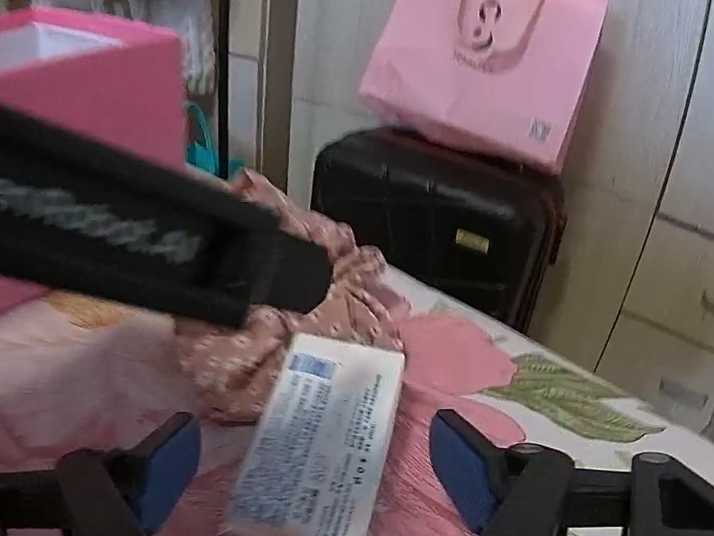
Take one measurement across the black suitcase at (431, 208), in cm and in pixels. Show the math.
True size ≈ 38.4 cm
Endpoints: (317, 159), (553, 260)
Size in the image = √((553 - 317)² + (260 - 159)²) = 257 px
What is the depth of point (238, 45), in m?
1.250
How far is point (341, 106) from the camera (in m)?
1.047
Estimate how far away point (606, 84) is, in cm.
76.0
